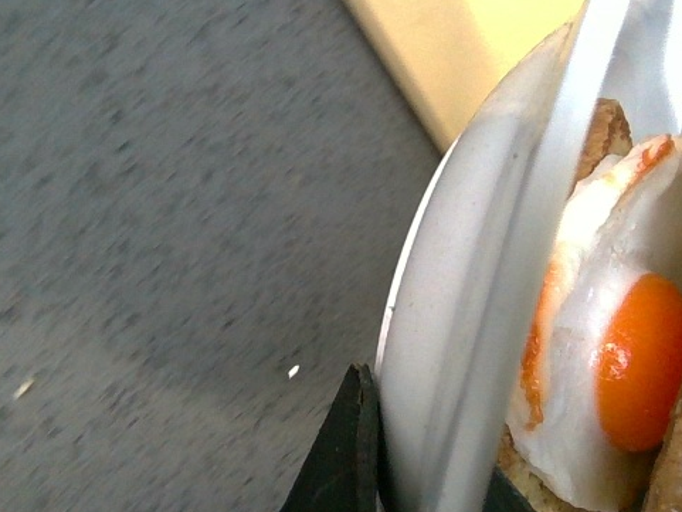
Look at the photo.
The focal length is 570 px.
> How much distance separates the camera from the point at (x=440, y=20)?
234 mm
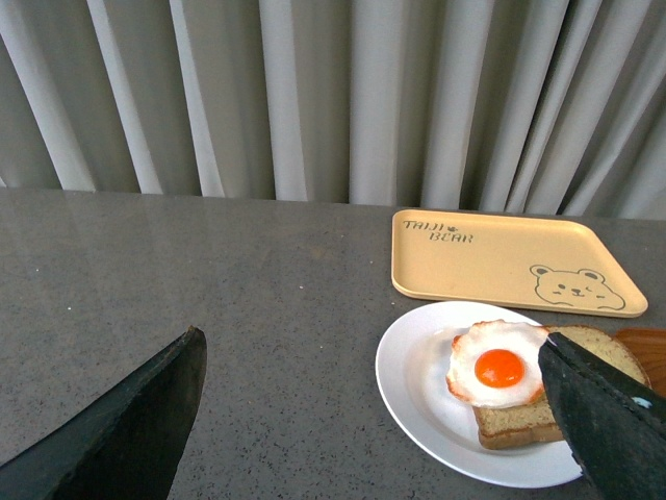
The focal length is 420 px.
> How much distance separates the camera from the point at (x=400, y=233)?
635 mm
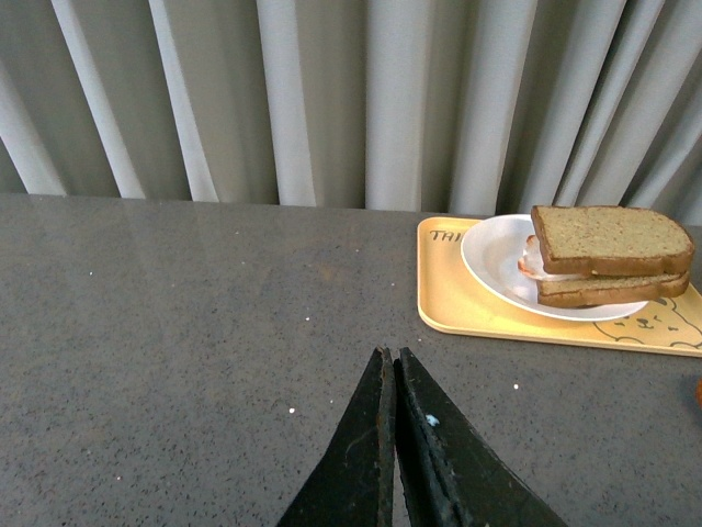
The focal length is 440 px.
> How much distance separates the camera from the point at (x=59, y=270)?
527 mm
